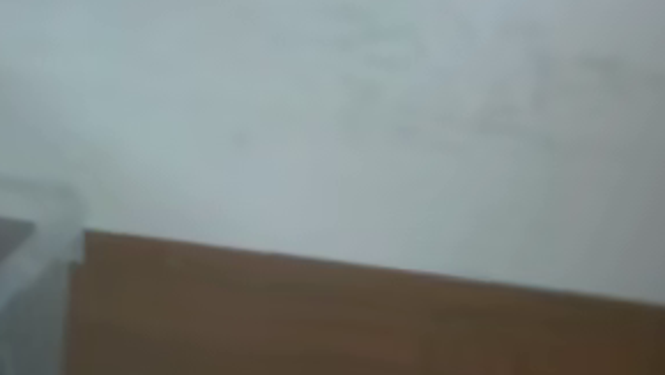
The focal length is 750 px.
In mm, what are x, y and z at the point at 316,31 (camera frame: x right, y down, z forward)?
(-14, -117, 578)

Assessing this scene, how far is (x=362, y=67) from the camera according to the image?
58.6cm

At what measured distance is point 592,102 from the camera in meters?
0.588

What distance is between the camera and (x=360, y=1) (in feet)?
1.872

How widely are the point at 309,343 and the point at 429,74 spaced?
22.6cm

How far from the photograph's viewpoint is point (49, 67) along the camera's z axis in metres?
0.595

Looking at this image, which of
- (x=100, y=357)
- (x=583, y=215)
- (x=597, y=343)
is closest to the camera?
(x=100, y=357)

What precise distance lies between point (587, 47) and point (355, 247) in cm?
23.4

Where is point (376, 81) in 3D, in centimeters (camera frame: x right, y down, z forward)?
(3.2, -8.0, 58.9)

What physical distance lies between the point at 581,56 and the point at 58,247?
1.381 feet

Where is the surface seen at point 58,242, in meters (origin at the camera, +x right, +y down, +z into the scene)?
(-0.116, 0.023, 0.306)

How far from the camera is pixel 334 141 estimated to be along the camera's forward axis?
606 millimetres

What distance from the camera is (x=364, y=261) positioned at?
2.090ft

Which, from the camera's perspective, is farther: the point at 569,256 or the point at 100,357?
the point at 569,256

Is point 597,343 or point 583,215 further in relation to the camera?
point 583,215

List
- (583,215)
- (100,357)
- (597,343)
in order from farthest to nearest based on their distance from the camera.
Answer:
(583,215), (597,343), (100,357)

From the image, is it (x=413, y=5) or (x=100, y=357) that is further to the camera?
(x=413, y=5)

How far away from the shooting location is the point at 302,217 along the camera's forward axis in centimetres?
62.8

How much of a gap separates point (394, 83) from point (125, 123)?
0.720ft

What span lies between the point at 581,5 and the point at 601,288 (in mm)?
230

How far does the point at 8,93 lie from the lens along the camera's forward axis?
23.73 inches

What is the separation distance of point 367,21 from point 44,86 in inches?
10.41

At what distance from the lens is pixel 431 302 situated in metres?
0.584
